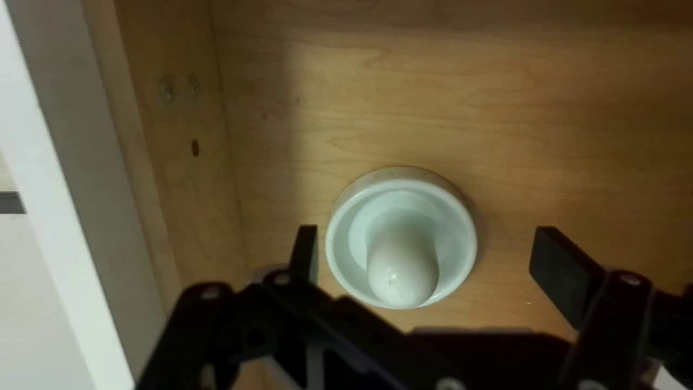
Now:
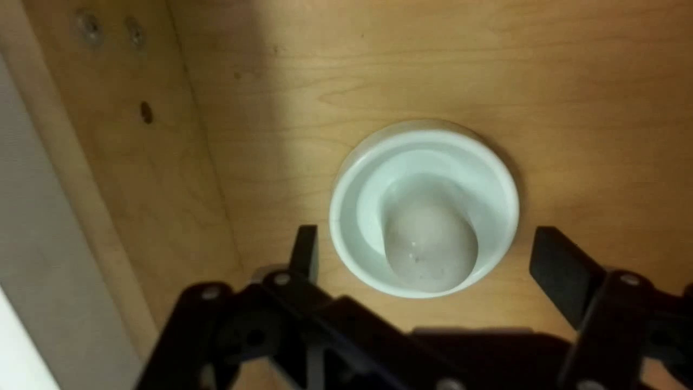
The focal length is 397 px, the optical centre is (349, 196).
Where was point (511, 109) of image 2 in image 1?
[480, 167]
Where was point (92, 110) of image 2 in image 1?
[164, 153]
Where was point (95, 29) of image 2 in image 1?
[171, 91]
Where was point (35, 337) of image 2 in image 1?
[117, 314]
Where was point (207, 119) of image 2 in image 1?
[235, 146]
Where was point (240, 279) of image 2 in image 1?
[241, 279]
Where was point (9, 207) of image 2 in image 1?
[112, 225]
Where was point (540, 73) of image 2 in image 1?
[505, 143]
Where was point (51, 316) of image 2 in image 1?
[126, 299]
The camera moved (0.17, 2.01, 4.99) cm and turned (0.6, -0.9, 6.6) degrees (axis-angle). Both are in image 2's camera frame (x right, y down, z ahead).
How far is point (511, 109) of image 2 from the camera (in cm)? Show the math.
In image 1: (480, 167)
Lens distortion: small
Without the rotation = (480, 167) rotated by (-0.6, 0.9, -6.6) degrees = (483, 156)
Shift in y = 156 - 109 = 47 px
Pixels from centre = 156 - 196 = -40 px
Depth = (focal length * move down - pixels from centre * move ahead) / shift = (397 * 2.01 - (-40) * 4.99) / 47 = (797.97 - (-199.6)) / 47 = 997.57 / 47 = 21.2 cm
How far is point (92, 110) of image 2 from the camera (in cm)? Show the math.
In image 1: (164, 153)
Lens distortion: small
Without the rotation = (164, 153) rotated by (-0.6, 0.9, -6.6) degrees = (168, 178)
Shift in x = 168 - 92 = 76 px
Pixels from centre = 168 - 349 = -181 px
Depth = (focal length * move right - pixels from centre * move ahead) / shift = (397 * 0.17 - (-181) * 4.99) / 76 = (67.49 - (-903.19)) / 76 = 970.68 / 76 = 12.8 cm
